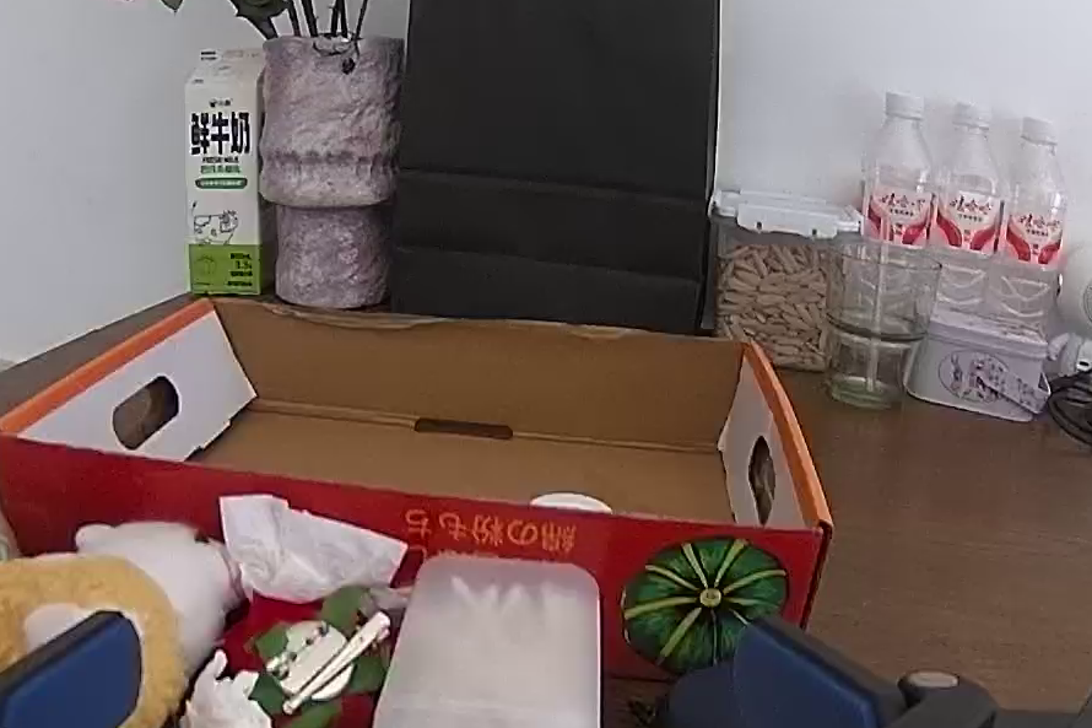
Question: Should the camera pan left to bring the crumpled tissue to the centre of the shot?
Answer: yes

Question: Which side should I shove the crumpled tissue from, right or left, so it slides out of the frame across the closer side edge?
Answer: right

